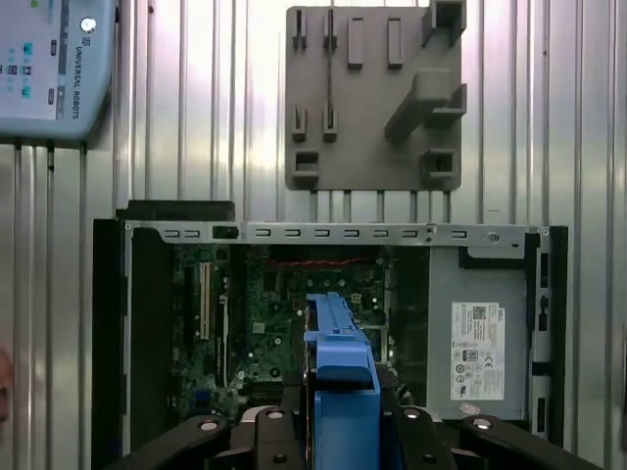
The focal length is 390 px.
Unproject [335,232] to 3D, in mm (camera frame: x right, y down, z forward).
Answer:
(18, -5, 292)

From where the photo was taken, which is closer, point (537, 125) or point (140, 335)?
point (140, 335)

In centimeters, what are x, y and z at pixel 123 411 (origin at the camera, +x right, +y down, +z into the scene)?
(-14.4, 13.3, 29.6)

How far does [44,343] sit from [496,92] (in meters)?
0.628

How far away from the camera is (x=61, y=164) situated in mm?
468

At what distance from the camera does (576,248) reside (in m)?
0.468

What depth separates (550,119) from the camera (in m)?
0.468

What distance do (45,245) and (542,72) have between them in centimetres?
64.1

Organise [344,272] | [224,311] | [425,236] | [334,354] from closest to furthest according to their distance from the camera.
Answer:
[334,354], [425,236], [224,311], [344,272]

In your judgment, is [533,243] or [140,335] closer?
[533,243]

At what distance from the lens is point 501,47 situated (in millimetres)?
469

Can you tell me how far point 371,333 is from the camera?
43.2cm

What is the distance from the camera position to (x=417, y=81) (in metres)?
0.322

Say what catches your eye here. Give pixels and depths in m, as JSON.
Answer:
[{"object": "case", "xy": [109, 323], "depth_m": 0.292}, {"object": "white sticker", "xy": [480, 344], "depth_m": 0.307}]

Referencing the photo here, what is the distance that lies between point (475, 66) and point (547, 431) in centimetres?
39.9

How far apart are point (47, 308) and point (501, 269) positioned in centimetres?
50.2

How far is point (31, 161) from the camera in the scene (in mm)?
468

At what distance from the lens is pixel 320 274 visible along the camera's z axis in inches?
17.62
